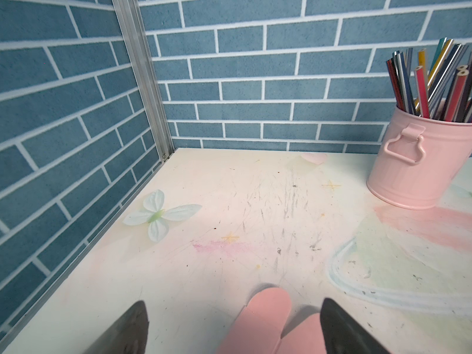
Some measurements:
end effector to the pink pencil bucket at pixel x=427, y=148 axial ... 0.174 m
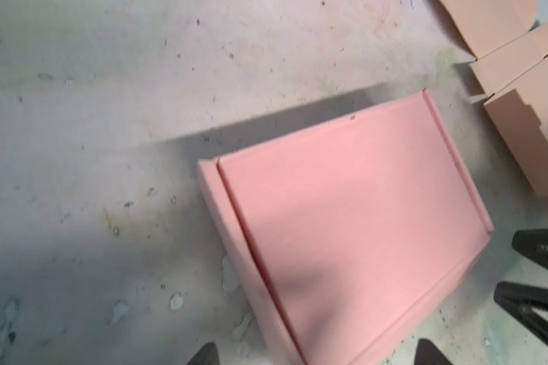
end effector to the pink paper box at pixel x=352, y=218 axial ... 0.058 m
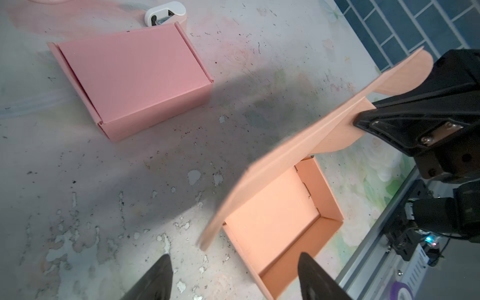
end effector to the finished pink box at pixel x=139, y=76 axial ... 0.171 m
